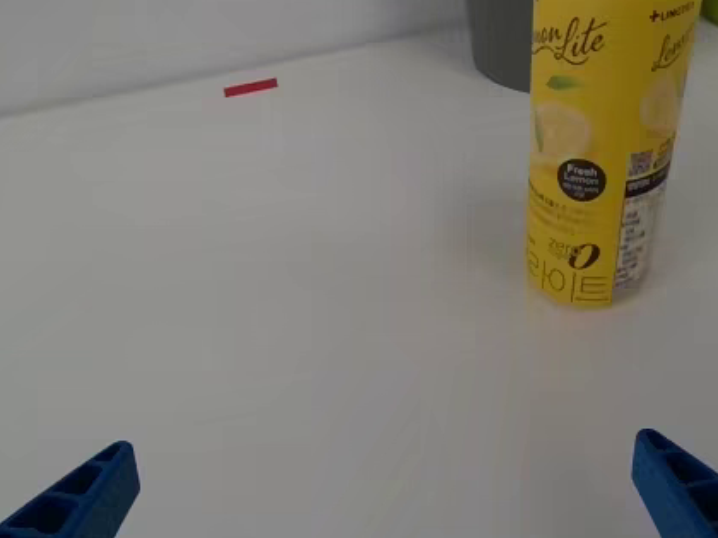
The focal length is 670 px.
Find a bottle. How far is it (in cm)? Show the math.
Location: (616, 12)
Opposite edges: (532, 48), (688, 65)
Size in the image = sqrt((688 - 532)^2 + (65 - 48)^2) = 157 px
True size: about 6.1 cm
Depth = focal length * true size / size in the image = 670 * 6.1 / 157 = 26.0 cm
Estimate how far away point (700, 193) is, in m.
0.400
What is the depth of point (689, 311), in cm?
32.5
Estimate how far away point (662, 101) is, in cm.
26.4
